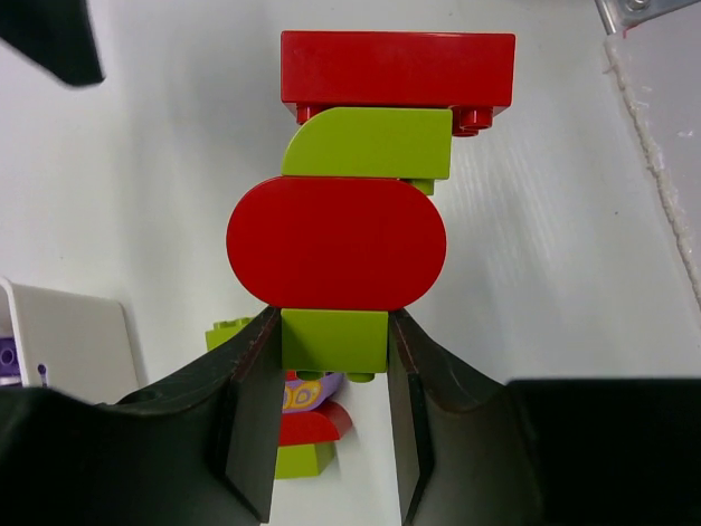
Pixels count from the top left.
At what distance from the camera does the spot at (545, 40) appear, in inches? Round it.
That's 11 inches.
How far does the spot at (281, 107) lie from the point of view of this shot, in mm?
317 millimeters from the camera.
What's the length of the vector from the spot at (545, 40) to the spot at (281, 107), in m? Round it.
approx 0.18 meters
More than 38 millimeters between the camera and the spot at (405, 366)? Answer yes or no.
Yes.
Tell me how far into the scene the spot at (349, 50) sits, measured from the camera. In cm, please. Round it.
That's 12 centimeters.
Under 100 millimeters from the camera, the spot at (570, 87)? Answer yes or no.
No.
